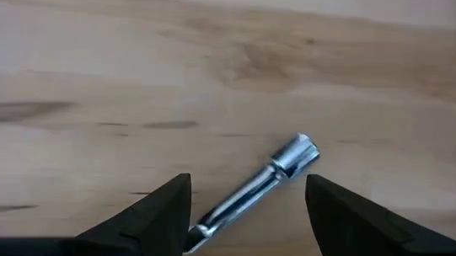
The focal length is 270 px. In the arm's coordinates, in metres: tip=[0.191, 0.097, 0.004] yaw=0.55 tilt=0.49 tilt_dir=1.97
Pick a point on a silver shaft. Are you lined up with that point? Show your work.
Silver shaft: pixel (298, 154)
Spot straight below the gripper: (245, 181)
Gap right in the picture: about 0.023 m
Gap up in the picture: about 0.012 m
Picture right, in the arm's axes = (cos(yaw), sin(yaw)) = (cos(0.55), sin(0.55)) = (0.853, 0.523)
Picture up, in the arm's axes = (-sin(yaw), cos(yaw)) = (-0.523, 0.853)
Move = gap right * picture right + gap up * picture up = 0.023 * (0.853, 0.523) + 0.012 * (-0.523, 0.853) = (0.013, 0.022) m
Target = tip + move = (0.191, 0.097) + (0.013, 0.022) = (0.204, 0.119) m
Length of the move = sqrt(0.013^2 + 0.022^2) = 0.026 m
Lined up (within 0.02 m)? 0.026 >= 0.02, so no
